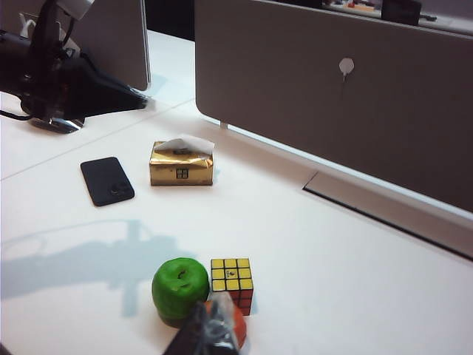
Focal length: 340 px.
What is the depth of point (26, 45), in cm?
32.0
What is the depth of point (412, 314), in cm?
51.8
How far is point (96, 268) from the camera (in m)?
0.538
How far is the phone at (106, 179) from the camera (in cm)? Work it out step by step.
Real size ≈ 8.0 cm
Edges: (87, 187), (124, 174)
Size in pixels = sqrt((124 - 87)^2 + (187 - 174)^2) = 39 px
Depth = focal length * real size / size in pixels = 340 * 8.0 / 39 = 69.7 cm
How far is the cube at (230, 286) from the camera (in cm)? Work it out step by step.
Real size ≈ 5.7 cm
Edges: (212, 287), (253, 286)
Size in pixels = sqrt((253 - 212)^2 + (287 - 286)^2) = 41 px
Depth = focal length * real size / size in pixels = 340 * 5.7 / 41 = 47.3 cm
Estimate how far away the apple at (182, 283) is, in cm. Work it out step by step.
Real size ≈ 8.1 cm
Edges: (157, 308), (201, 265)
Size in pixels = sqrt((201 - 157)^2 + (308 - 265)^2) = 62 px
Depth = focal length * real size / size in pixels = 340 * 8.1 / 62 = 44.4 cm
